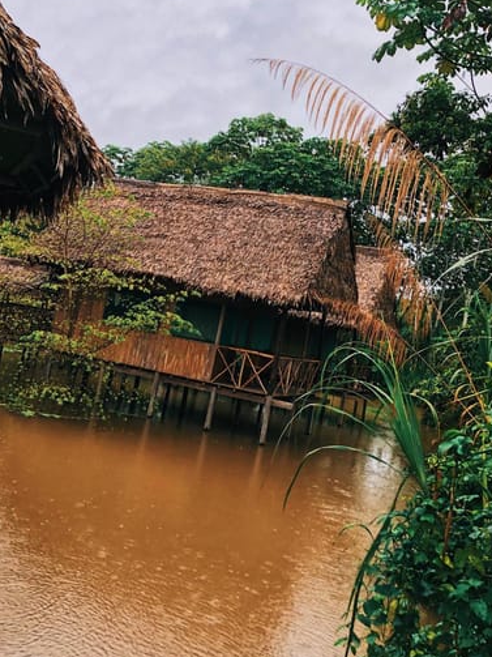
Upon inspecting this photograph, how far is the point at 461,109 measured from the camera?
6406mm

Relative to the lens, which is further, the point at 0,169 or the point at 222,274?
the point at 222,274

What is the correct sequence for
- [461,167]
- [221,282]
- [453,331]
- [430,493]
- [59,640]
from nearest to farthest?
[430,493] → [453,331] → [59,640] → [461,167] → [221,282]

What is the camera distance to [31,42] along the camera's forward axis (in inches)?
115

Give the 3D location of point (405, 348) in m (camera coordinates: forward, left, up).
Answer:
(2.65, -0.77, -0.09)

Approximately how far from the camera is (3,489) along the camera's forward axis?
18.7 ft

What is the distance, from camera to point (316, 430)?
1334 centimetres

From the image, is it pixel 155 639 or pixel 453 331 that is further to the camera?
pixel 155 639

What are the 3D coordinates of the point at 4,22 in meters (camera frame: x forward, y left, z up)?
(2.64, 1.16, 1.48)

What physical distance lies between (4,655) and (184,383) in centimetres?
718

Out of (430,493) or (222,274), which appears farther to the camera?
(222,274)

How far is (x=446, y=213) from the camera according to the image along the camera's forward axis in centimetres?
238

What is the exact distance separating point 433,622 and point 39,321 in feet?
28.9

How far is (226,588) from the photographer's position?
14.4 ft

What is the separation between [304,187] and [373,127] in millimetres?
18958

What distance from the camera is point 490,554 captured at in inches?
79.4

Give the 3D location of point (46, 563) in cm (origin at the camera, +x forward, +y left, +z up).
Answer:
(431, 149, -176)

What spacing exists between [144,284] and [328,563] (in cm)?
664

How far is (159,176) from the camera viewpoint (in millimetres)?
24364

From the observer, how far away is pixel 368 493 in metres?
8.29

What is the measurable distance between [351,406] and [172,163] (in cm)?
1323

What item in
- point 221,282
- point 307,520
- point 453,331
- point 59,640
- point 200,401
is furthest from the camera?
point 200,401

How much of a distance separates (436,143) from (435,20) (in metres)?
1.96
